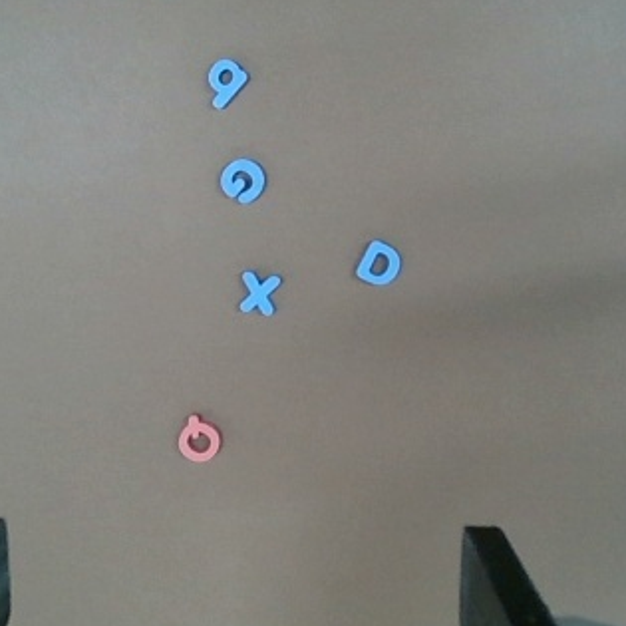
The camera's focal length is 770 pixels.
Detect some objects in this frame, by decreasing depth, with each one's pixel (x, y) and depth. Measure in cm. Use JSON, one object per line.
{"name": "blue letter", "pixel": [259, 293], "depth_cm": 60.0}
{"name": "blue letter", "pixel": [376, 251], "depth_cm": 59.5}
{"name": "blue letter", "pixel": [243, 179], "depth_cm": 58.5}
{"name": "blue letter", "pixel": [227, 78], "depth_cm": 57.6}

